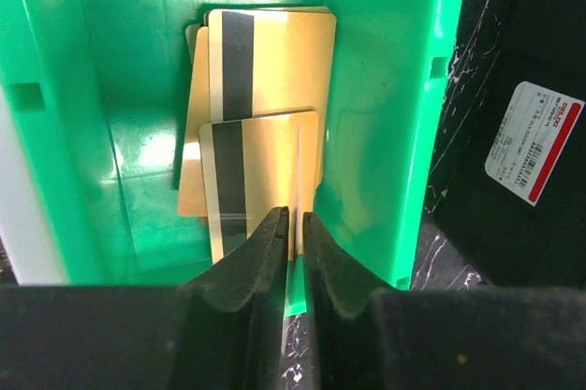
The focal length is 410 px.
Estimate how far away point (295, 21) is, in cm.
16.4
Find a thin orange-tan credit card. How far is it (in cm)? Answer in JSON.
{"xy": [258, 151], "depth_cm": 18.2}
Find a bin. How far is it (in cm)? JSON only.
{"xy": [87, 6], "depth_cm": 14.3}
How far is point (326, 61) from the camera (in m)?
0.18
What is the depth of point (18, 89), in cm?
8.8
